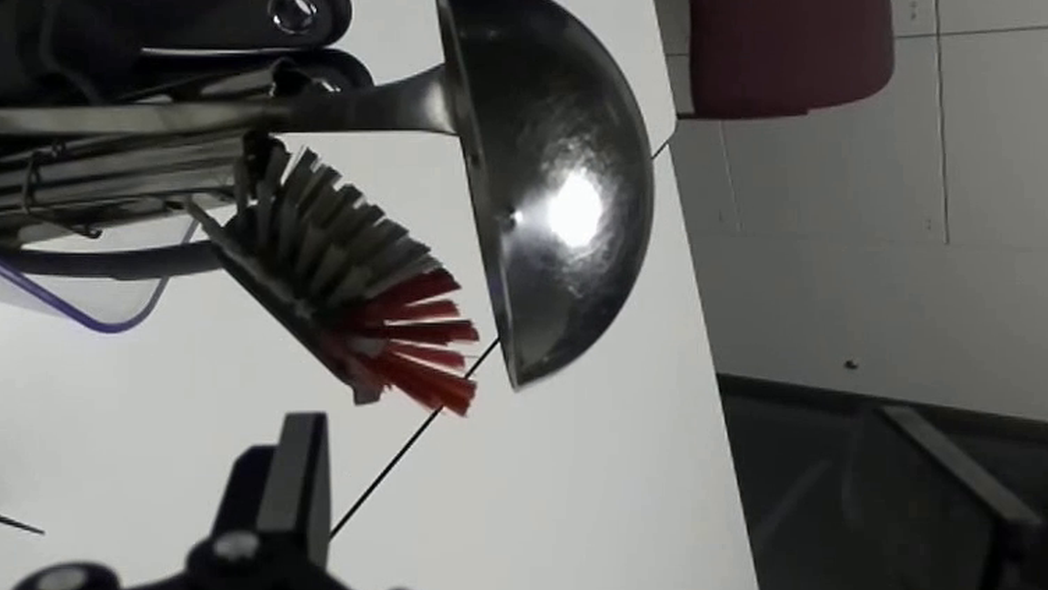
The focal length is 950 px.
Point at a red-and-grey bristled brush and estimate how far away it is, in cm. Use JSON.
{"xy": [353, 285], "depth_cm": 23.5}
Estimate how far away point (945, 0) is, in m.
1.410
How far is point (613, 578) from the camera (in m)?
0.885
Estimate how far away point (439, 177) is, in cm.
62.3
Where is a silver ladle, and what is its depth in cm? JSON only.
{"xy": [526, 92], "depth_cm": 17.2}
